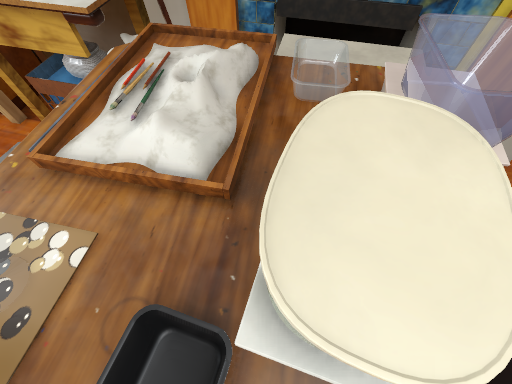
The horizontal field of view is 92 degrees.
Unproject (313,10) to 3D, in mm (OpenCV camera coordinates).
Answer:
(214, -674, 925)

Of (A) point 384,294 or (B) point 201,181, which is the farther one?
(B) point 201,181

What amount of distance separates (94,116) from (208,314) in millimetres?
507

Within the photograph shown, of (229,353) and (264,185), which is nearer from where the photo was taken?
(229,353)

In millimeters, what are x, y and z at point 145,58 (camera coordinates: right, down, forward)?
(-308, -373, 695)

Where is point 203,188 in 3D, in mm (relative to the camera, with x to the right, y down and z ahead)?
(-94, -6, 445)

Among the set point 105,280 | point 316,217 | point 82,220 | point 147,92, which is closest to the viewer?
point 316,217

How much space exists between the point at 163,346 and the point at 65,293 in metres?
0.178

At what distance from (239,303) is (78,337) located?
0.744ft

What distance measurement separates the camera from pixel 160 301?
0.372 metres

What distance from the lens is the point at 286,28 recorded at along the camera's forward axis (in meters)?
1.299

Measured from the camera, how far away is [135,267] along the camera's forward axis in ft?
1.311

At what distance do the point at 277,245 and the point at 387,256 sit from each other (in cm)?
9.0

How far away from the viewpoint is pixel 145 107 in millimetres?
559

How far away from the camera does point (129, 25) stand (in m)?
1.550

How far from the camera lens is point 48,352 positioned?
13.28 inches

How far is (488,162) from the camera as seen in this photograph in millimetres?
256

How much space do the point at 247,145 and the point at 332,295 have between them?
40.6 centimetres

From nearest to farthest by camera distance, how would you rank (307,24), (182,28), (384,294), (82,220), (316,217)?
(384,294), (316,217), (82,220), (182,28), (307,24)

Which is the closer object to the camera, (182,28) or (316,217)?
(316,217)

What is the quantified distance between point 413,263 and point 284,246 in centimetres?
10.3

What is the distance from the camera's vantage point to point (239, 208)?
45.8 centimetres

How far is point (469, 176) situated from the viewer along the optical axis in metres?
0.246
